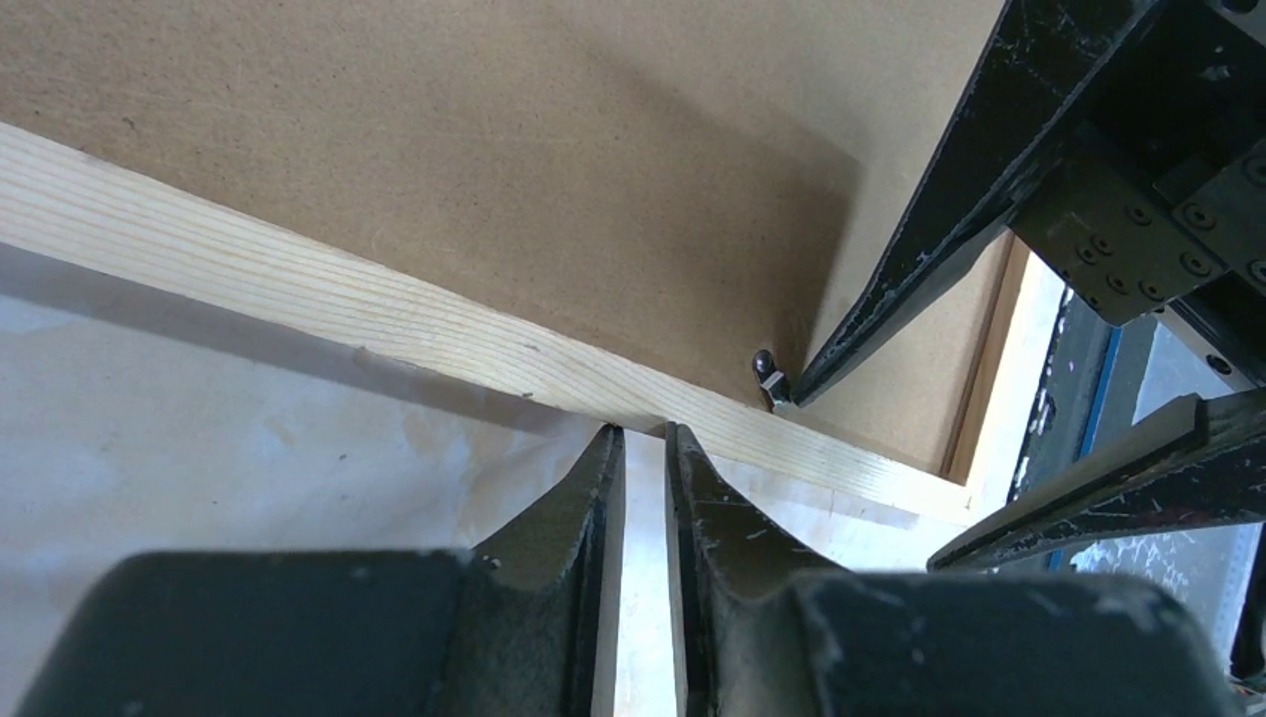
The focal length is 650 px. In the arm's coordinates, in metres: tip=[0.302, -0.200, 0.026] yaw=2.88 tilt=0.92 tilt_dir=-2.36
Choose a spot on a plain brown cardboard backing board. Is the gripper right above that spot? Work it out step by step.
Plain brown cardboard backing board: pixel (612, 163)
Going straight down, the gripper lands at: (625, 435)
Error right in the picture ≈ -0.003 m
Error up in the picture ≈ 0.063 m
Picture right, in the arm's axes = (cos(yaw), sin(yaw)) = (cos(2.88), sin(2.88)) = (-0.966, 0.259)
Picture up, in the arm's axes = (-sin(yaw), cos(yaw)) = (-0.259, -0.966)
Move = error right × picture right + error up × picture up = -0.003 × (-0.966, 0.259) + 0.063 × (-0.259, -0.966) = (-0.013, -0.062) m
New position = tip + move = (0.302, -0.200) + (-0.013, -0.062) = (0.289, -0.262) m
Length of the move = √((-0.013)² + (-0.062)²) = 0.063 m
Lined up (within 0.02 m)? 0.063 ≥ 0.02, so no
